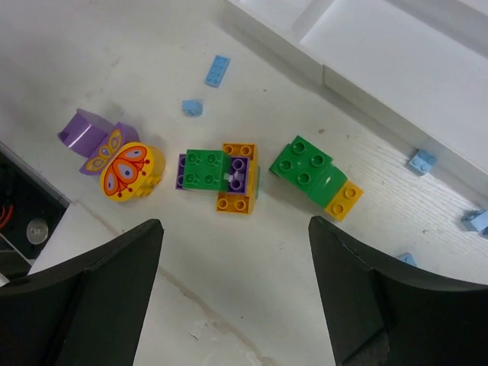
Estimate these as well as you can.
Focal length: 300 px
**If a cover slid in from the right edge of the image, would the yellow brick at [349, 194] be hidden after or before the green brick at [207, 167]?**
before

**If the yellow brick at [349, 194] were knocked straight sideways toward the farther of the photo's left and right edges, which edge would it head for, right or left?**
left

